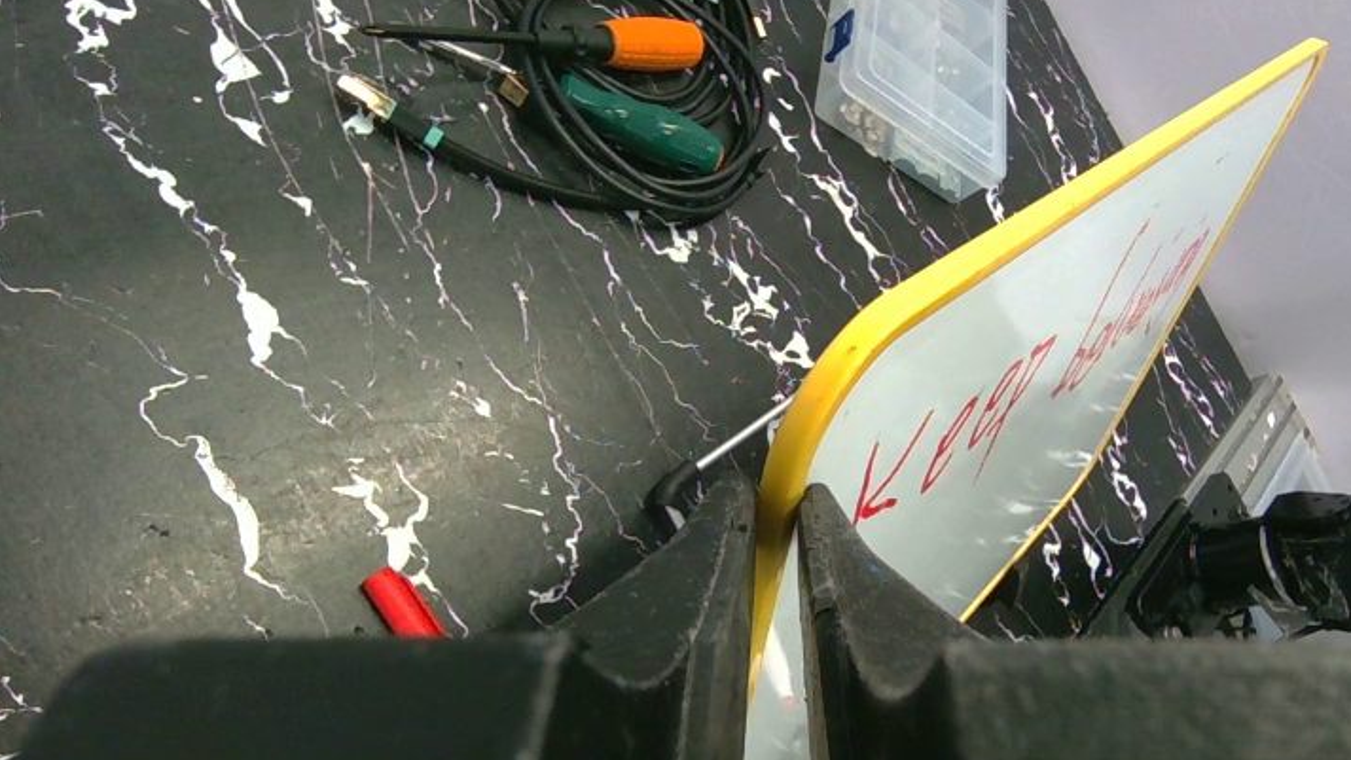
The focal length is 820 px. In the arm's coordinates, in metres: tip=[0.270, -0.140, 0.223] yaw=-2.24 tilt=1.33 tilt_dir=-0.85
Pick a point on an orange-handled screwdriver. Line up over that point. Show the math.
Orange-handled screwdriver: pixel (648, 44)
Going straight down, the gripper lands at: (773, 490)
Error right in the image ≈ 0.049 m (measured parallel to the ground, though from here the point appears left of the landing spot)
Error up in the image ≈ 0.285 m
Image right, in the arm's axes = (cos(yaw), sin(yaw)) = (cos(-2.24), sin(-2.24)) = (-0.620, -0.784)
Image up, in the arm's axes = (-sin(yaw), cos(yaw)) = (0.784, -0.620)
Move = error right × image right + error up × image up = 0.049 × (-0.620, -0.784) + 0.285 × (0.784, -0.620) = (0.193, -0.215) m
Target = tip + move = (0.270, -0.140) + (0.193, -0.215) = (0.463, -0.355) m
Length of the move = √(0.193² + (-0.215)²) = 0.289 m
Lined up before moving (within 0.02 m)? 0.289 ≥ 0.02, so no
